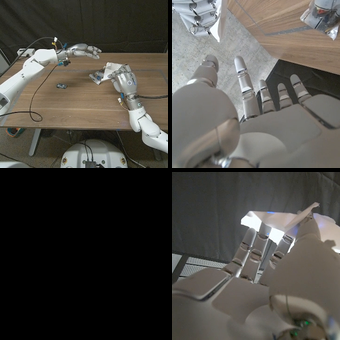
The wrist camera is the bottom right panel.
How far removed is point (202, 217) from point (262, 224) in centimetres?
66.7

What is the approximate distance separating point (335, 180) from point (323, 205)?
12.7 cm

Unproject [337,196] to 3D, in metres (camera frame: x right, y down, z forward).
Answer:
(0.513, -0.343, 0.588)

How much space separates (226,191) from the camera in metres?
0.585

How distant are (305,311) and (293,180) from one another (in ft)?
2.131

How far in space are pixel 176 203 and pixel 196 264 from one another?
111.6 cm

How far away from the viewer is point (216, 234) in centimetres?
76.5

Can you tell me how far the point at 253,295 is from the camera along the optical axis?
0.209ft

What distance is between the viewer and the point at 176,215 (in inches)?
27.12

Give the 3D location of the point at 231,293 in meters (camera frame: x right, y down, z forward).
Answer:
(-0.014, 0.021, 0.064)

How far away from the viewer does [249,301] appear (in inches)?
2.39

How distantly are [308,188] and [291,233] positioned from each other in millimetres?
602

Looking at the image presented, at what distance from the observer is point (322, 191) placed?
57.1 cm

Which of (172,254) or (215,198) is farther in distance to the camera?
(172,254)

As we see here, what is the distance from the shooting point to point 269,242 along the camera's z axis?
783 millimetres

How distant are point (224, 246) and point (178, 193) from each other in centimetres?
35.5

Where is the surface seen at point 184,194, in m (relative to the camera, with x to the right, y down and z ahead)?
(-0.358, -0.291, 0.611)

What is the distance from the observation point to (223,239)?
2.595ft

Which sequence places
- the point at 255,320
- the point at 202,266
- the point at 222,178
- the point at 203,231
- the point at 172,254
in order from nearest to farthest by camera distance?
the point at 255,320
the point at 222,178
the point at 203,231
the point at 172,254
the point at 202,266

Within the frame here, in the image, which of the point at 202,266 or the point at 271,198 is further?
the point at 202,266

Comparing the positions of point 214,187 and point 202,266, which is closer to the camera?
point 214,187

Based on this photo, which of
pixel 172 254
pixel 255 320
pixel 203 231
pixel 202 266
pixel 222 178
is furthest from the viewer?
pixel 202 266

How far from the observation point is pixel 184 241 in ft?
2.664
